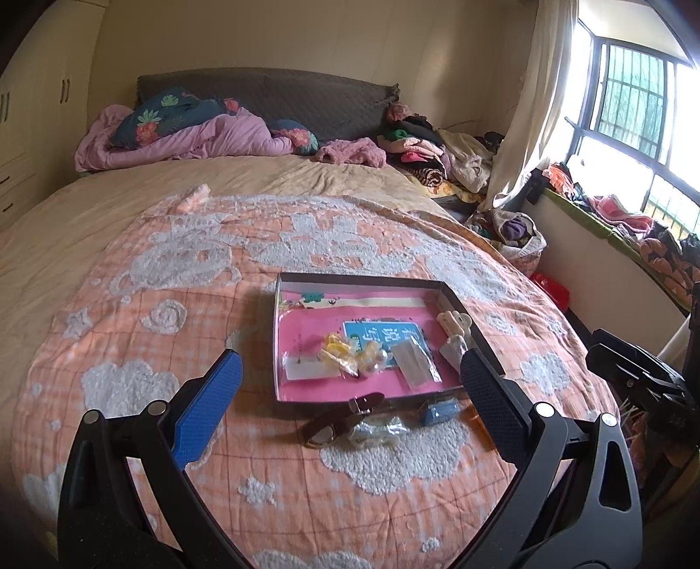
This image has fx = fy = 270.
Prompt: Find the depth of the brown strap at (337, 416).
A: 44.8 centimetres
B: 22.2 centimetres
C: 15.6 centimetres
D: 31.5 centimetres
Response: B

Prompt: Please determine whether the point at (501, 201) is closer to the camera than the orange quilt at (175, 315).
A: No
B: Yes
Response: A

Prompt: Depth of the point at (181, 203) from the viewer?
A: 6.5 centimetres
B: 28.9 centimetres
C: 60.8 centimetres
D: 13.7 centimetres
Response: C

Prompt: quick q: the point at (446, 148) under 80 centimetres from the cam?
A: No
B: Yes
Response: A

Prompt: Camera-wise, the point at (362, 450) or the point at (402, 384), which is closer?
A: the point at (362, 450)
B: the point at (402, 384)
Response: A

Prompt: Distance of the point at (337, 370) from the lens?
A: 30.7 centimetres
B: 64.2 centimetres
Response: A

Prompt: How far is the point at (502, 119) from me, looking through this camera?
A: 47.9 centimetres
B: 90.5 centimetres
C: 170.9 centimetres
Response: C

